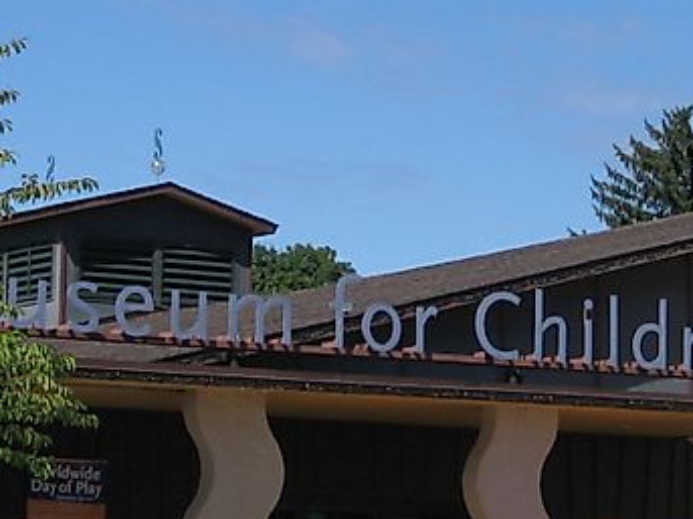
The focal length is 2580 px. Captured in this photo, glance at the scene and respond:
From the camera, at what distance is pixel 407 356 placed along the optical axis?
1092 inches

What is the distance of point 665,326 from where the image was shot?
103 ft

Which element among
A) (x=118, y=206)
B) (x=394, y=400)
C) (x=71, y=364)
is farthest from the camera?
(x=118, y=206)

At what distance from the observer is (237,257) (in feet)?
111

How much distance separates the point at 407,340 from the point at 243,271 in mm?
4800

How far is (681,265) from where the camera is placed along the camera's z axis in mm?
32011

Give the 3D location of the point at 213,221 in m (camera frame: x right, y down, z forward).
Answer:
(-1.72, -0.50, 33.48)

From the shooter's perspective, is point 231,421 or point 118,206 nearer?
point 231,421

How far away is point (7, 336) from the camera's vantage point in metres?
21.7

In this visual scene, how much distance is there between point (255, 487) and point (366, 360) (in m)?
2.50

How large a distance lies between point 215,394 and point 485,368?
439 cm

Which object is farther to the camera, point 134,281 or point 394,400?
point 134,281

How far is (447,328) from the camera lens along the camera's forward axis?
98.1 feet

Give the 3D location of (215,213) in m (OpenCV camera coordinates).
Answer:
(-1.68, -0.60, 33.35)

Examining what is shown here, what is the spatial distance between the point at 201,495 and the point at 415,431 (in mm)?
4948

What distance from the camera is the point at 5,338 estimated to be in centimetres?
2168

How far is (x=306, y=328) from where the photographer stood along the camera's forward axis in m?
27.8

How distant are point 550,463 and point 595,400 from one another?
169 inches

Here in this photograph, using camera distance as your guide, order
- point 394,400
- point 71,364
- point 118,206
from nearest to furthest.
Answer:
1. point 71,364
2. point 394,400
3. point 118,206

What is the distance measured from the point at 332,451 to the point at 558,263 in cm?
353

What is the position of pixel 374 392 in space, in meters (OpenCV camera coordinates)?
(0.30, 1.39, 27.01)

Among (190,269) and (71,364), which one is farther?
(190,269)

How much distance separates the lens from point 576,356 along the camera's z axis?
30626 mm
